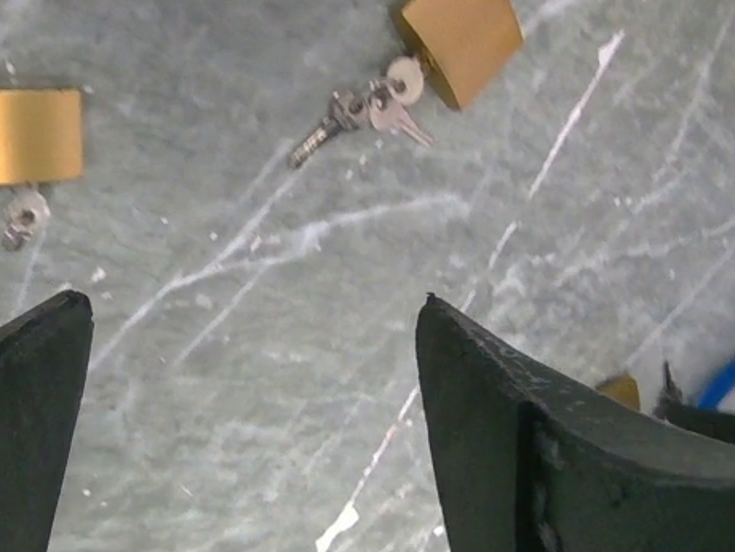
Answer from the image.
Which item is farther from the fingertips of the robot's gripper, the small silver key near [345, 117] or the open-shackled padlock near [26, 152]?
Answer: small silver key
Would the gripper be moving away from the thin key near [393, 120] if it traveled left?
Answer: Yes
